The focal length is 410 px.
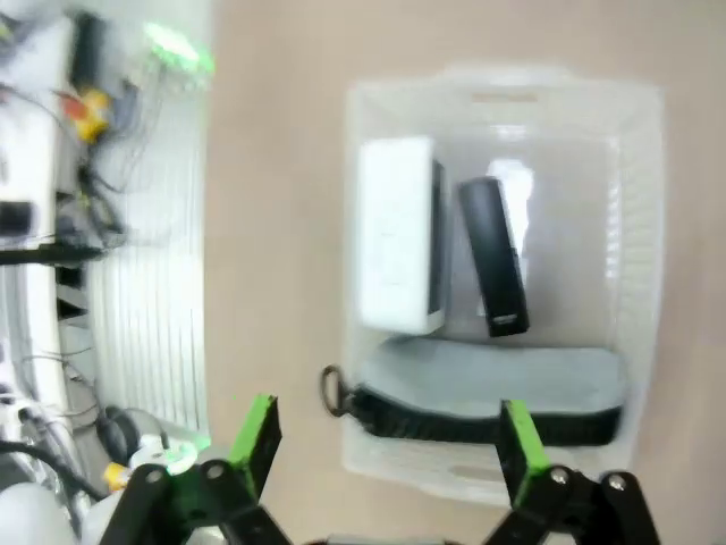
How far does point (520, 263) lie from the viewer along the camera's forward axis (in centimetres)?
29.9

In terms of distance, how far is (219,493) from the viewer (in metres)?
0.083

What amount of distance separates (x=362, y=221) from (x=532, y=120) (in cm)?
15.4

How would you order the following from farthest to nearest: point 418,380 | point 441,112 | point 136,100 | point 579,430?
point 136,100, point 441,112, point 418,380, point 579,430

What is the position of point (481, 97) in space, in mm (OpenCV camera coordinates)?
(99, -149, 295)

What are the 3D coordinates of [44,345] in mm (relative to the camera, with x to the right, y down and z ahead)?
(-661, 128, 698)

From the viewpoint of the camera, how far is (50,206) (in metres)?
0.666

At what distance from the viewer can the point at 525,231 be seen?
11.59 inches

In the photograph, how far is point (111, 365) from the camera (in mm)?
744

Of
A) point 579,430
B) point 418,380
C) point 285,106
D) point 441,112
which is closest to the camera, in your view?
point 579,430

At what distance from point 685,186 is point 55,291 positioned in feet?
3.216

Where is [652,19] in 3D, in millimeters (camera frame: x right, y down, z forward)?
(231, -207, 211)

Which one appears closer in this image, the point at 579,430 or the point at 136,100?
the point at 579,430

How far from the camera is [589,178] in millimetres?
265

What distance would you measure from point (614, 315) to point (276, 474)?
39.9 cm

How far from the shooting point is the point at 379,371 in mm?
267

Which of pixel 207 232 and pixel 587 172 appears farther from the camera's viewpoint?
pixel 207 232

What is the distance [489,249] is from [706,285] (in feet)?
0.573

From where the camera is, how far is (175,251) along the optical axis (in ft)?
2.101

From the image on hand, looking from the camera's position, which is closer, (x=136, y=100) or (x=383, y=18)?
(x=383, y=18)

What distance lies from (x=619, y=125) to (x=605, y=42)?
0.226 feet

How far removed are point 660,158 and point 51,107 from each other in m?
0.992

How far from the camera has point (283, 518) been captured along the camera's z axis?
1.508 ft
